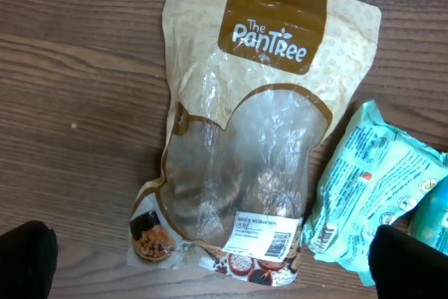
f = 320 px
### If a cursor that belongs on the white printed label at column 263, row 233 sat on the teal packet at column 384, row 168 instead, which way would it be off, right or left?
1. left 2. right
2

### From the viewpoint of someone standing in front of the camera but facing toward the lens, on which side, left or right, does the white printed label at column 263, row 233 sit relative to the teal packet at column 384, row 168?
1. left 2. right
2

